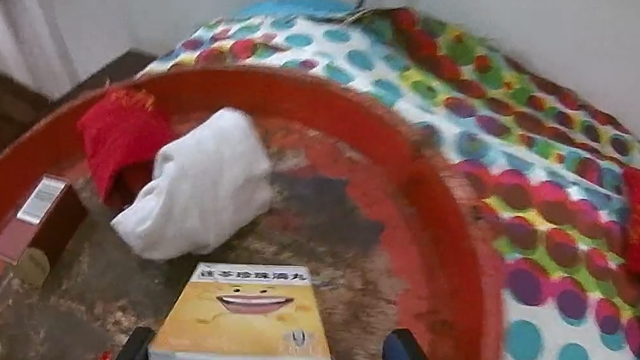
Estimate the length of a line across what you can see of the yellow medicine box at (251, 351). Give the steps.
Real size ≈ 4.8 cm
Edges: (149, 348), (330, 355)
Size in pixels = √((330 - 149)² + (355 - 348)²) = 181 px
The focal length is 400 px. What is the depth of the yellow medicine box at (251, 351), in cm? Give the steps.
Distance from the camera = focal length × real size / size in pixels = 400 × 4.8 / 181 = 10.6 cm
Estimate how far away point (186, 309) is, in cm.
12.5
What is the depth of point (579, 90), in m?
0.270
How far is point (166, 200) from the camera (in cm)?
17.2
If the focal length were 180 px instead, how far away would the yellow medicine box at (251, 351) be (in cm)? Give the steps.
Distance from the camera = focal length × real size / size in pixels = 180 × 4.8 / 181 = 4.8 cm
